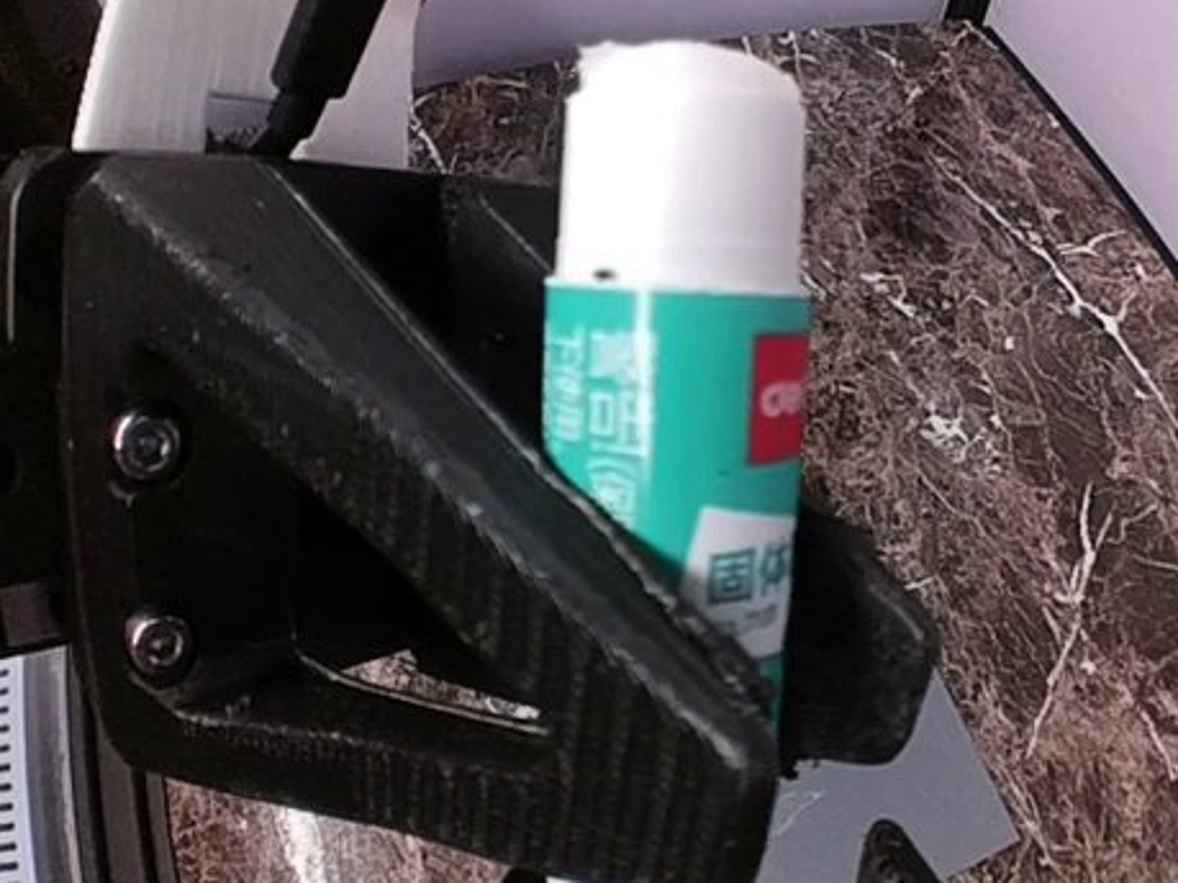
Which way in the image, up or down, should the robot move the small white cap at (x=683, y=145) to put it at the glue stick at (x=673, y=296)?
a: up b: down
b

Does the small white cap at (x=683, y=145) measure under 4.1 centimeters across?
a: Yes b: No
a

